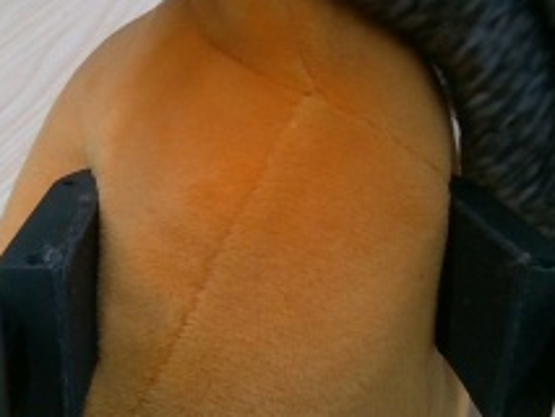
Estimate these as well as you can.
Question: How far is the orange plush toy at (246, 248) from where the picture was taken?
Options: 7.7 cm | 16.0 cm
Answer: 7.7 cm

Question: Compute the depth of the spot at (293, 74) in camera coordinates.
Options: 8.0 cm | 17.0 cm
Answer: 8.0 cm

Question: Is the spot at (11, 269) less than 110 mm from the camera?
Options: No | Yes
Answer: Yes

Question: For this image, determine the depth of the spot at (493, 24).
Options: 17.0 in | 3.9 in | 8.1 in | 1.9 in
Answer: 3.9 in

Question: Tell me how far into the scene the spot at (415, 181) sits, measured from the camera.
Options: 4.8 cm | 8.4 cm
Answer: 8.4 cm

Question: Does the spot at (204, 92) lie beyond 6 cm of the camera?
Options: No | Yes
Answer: Yes

